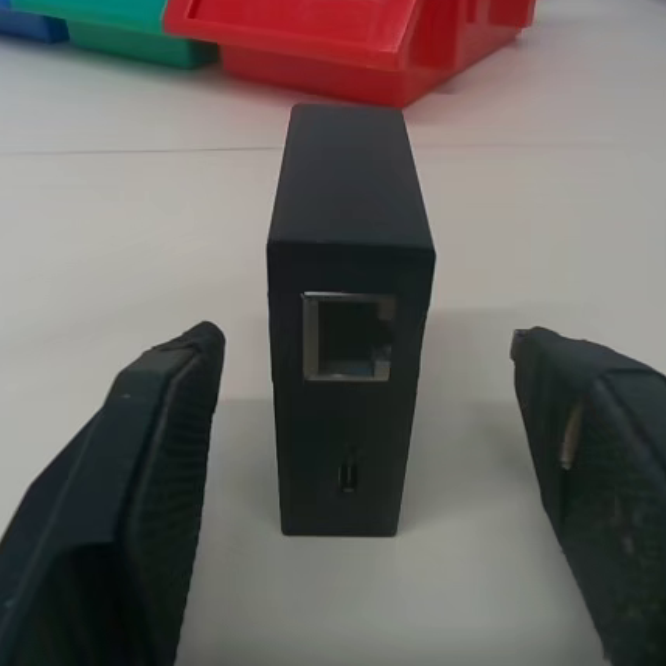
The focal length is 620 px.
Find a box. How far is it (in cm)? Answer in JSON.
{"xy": [351, 319], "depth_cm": 8.1}
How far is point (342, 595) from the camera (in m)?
0.089
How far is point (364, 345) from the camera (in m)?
0.083
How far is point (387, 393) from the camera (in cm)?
8.6
